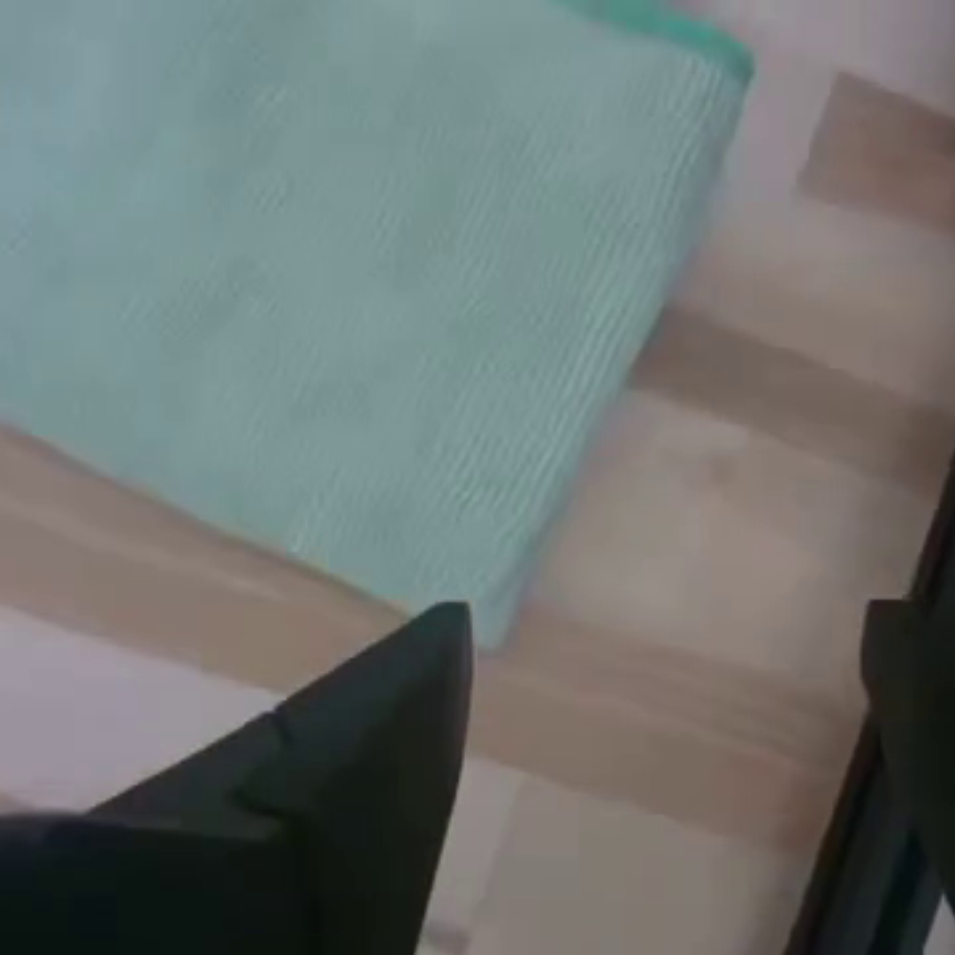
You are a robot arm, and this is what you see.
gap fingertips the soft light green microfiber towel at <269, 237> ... 12.9 cm
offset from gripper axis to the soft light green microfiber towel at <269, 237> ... left: 7.9 cm and up: 4.0 cm
